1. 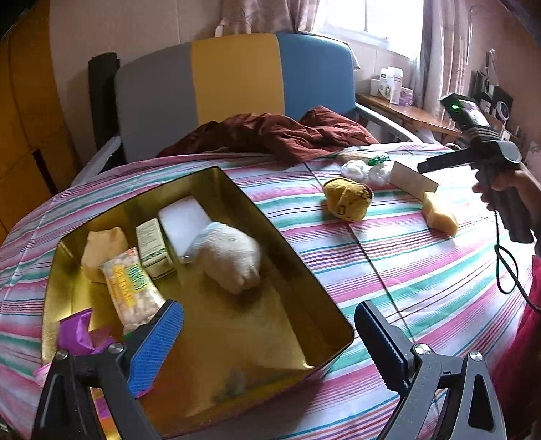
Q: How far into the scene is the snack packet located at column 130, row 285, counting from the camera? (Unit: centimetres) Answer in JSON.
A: {"estimate_cm": 18.3}
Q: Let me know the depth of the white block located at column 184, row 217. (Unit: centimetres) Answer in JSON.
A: {"estimate_cm": 26.8}
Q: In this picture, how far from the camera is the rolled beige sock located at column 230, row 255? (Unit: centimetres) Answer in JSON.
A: {"estimate_cm": 19.3}
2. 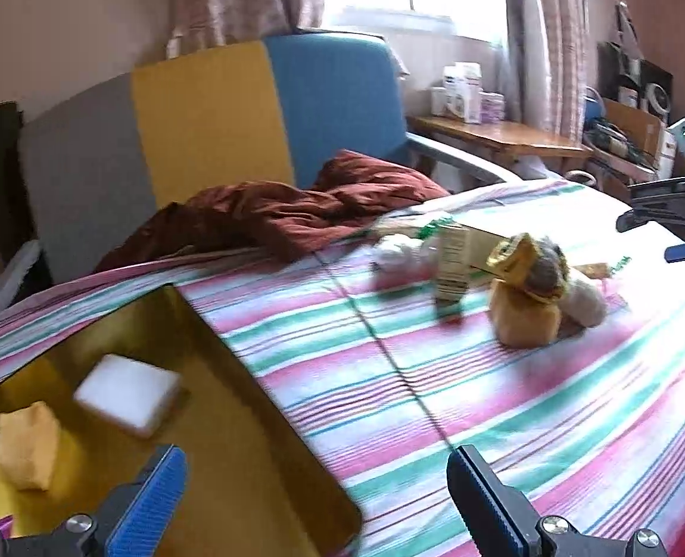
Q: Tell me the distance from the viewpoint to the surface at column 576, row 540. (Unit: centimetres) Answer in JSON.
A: {"estimate_cm": 5.3}
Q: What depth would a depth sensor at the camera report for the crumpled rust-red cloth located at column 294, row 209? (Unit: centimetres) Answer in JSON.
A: {"estimate_cm": 44.6}
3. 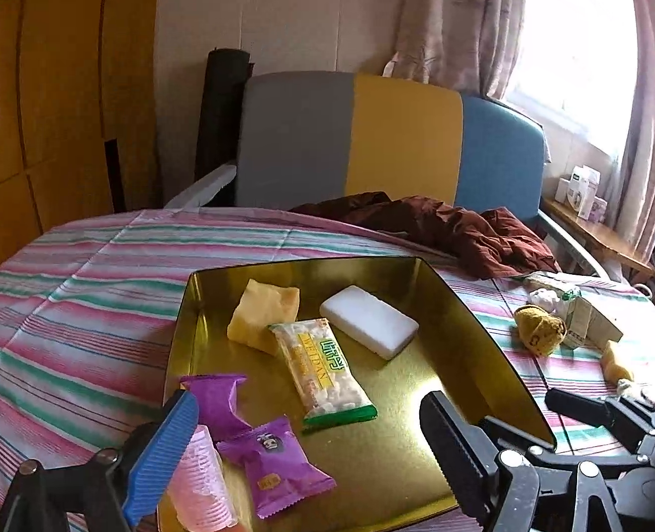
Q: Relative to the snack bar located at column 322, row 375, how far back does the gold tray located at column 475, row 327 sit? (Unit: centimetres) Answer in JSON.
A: {"estimate_cm": 3.7}
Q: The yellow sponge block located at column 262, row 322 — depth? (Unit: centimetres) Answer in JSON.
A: {"estimate_cm": 28.7}
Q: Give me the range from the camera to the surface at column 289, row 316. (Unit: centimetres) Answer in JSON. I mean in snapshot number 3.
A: {"estimate_cm": 30.1}
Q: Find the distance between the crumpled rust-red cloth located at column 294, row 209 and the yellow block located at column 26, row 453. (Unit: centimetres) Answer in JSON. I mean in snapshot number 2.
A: {"estimate_cm": 38.8}
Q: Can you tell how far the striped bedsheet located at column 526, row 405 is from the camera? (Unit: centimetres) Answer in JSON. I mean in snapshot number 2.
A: {"estimate_cm": 24.0}
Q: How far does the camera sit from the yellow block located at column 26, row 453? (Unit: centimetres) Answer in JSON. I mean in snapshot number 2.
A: {"estimate_cm": 18.1}
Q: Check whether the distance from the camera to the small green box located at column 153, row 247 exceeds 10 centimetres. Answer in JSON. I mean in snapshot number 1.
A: {"estimate": true}
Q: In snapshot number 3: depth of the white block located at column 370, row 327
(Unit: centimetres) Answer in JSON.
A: {"estimate_cm": 30.7}
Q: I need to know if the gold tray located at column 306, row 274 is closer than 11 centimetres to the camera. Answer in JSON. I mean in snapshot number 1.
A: {"estimate": false}
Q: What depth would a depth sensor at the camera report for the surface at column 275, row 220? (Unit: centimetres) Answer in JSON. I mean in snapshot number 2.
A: {"estimate_cm": 42.1}
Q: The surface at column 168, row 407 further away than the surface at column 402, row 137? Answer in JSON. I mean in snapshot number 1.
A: {"estimate": false}
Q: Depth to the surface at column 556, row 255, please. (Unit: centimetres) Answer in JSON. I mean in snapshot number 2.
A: {"estimate_cm": 27.8}
